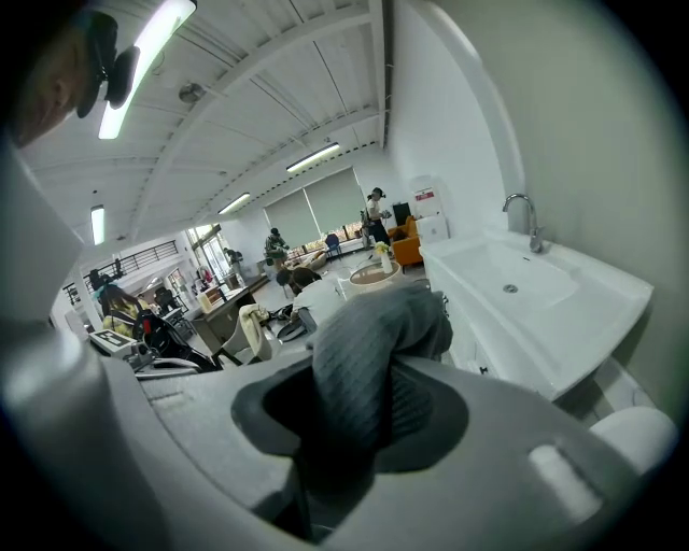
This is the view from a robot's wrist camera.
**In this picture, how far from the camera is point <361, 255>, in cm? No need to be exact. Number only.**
474

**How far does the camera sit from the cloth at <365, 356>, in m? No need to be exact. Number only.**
0.08

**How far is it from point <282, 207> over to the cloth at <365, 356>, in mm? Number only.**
5818

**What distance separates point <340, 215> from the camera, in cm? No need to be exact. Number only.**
498

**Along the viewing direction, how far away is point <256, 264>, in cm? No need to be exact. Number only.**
586

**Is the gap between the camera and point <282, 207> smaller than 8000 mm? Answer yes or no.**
yes

